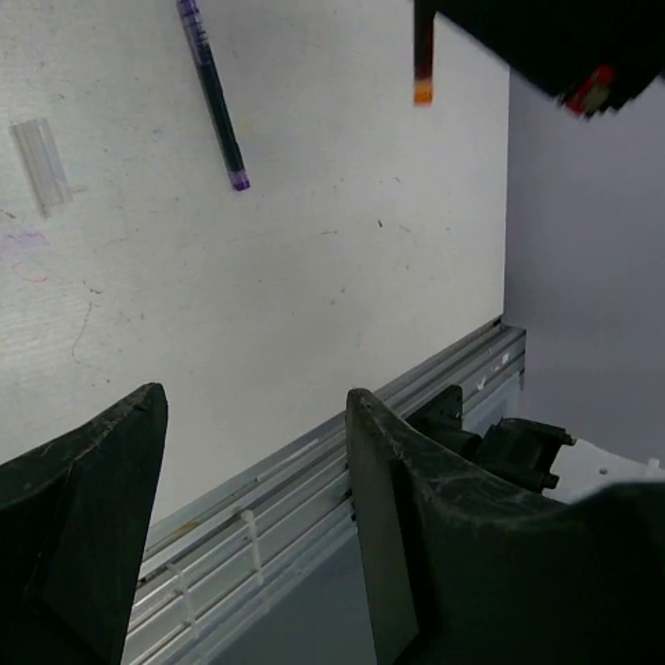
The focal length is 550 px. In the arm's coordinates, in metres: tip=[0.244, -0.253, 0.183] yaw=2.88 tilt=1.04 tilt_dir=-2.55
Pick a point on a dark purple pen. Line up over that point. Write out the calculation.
Dark purple pen: at (215, 83)
Going straight down, the gripper lands at: (4, 330)
Gap right in the image ≈ 0.125 m
Gap up in the image ≈ 0.135 m
Image right, in the arm's axes = (cos(yaw), sin(yaw)) = (cos(2.88), sin(2.88)) = (-0.966, 0.259)
Image up, in the arm's axes = (-sin(yaw), cos(yaw)) = (-0.259, -0.966)
Move = gap right × image right + gap up × image up = 0.125 × (-0.966, 0.259) + 0.135 × (-0.259, -0.966) = (-0.156, -0.098) m
Goal = tip + move = (0.244, -0.253) + (-0.156, -0.098) = (0.088, -0.351) m
Length of the move = √((-0.156)² + (-0.098)²) = 0.184 m
Lined up before the move (within 0.02 m)? 0.184 ≥ 0.02, so no
